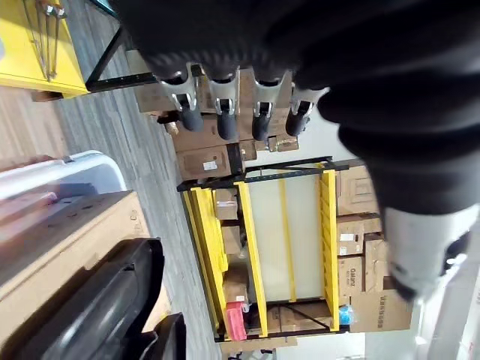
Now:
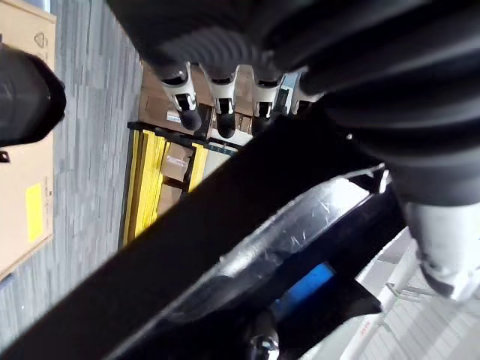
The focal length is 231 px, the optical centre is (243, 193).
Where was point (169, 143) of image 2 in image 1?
[214, 191]
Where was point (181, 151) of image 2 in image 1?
[227, 193]
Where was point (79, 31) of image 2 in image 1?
[119, 140]
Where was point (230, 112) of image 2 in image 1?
on the gripper
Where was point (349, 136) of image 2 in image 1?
moved
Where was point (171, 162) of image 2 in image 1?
[222, 206]
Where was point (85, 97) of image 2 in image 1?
[141, 187]
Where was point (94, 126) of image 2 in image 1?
[155, 205]
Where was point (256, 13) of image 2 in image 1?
on the gripper
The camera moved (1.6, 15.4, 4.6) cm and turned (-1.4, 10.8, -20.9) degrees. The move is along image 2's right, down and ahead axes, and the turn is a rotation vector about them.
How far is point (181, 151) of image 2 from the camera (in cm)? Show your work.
In image 1: (227, 193)
Lens distortion: small
Without the rotation = (227, 193) rotated by (1.4, -10.8, 20.9) degrees = (185, 173)
Disparity in y = 173 - 151 = 22 px
Pixels from centre = 173 - 193 = -20 px
Depth = (focal length * move down - pixels from centre * move ahead) / disparity = (231 * 15.4 - (-20) * 4.6) / 22 = (3557.4 - (-92)) / 22 = 3649.4 / 22 = 165.9 cm
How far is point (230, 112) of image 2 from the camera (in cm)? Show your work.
In image 1: it moves with the camera, so can't triangulate
Depth ~ 20.9 cm
